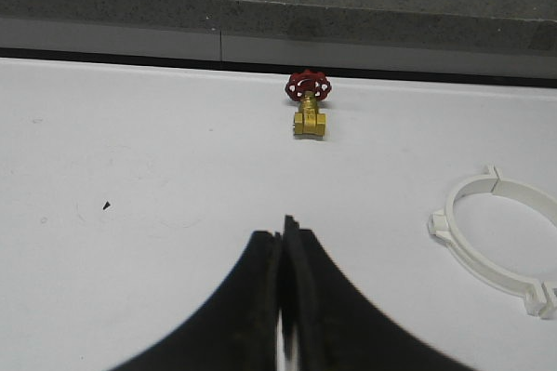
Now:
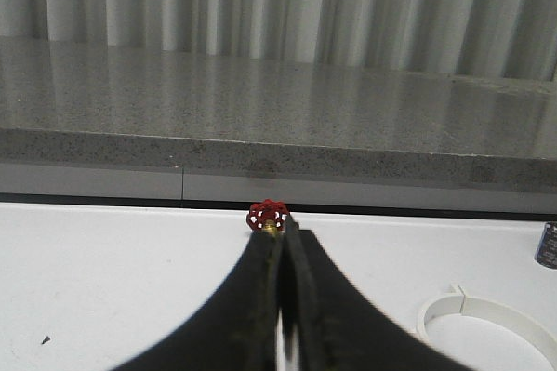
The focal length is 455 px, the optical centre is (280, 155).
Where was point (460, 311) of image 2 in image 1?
[491, 190]
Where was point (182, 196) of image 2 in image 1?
[221, 58]
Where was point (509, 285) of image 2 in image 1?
[547, 165]
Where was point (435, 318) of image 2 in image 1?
[465, 197]
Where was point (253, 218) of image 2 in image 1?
[292, 87]
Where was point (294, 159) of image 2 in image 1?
[338, 22]
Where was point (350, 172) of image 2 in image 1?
[398, 37]
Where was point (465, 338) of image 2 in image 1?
[491, 218]
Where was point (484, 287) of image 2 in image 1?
[520, 166]
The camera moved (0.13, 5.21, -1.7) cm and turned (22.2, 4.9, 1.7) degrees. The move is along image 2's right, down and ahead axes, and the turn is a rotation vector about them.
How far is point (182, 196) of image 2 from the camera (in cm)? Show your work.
In image 1: (221, 58)
Lens distortion: small
Without the rotation = (221, 58) rotated by (-22.2, -4.9, -1.7) degrees = (181, 239)
Disparity in y = 239 − 196 = 43 px
Pixels from centre = 239 − 155 = 84 px
Depth = (focal length × move down − pixels from centre × move ahead) / disparity = (455 × 5.21 − 84 × (-1.7)) / 43 = (2370.55 − (-142.8)) / 43 = 2513.35 / 43 = 58.4 cm
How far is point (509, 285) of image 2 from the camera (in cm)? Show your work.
In image 1: (547, 165)
Lens distortion: small
Without the rotation = (547, 165) rotated by (-22.2, -4.9, -1.7) degrees = (519, 339)
Disparity in y = 339 − 285 = 54 px
Pixels from centre = 339 − 155 = 184 px
Depth = (focal length × move down − pixels from centre × move ahead) / disparity = (455 × 5.21 − 184 × (-1.7)) / 54 = (2370.55 − (-312.8)) / 54 = 2683.35 / 54 = 49.7 cm
